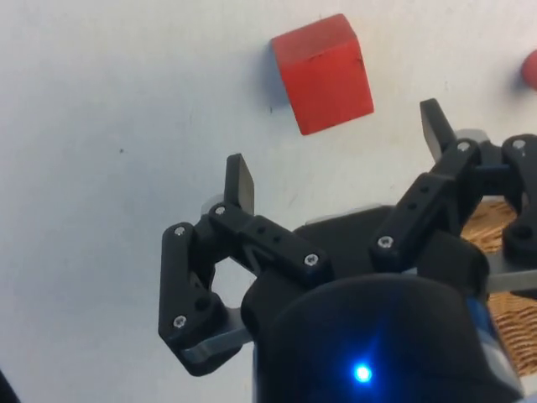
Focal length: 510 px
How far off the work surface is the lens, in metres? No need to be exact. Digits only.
0.34
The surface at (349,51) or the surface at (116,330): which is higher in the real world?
surface at (349,51)
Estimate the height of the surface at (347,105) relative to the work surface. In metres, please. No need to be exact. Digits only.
0.06
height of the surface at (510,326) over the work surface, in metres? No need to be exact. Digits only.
0.03
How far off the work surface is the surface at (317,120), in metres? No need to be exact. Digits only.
0.05
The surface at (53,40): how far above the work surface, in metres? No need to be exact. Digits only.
0.00
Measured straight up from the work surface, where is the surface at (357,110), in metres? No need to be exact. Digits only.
0.06
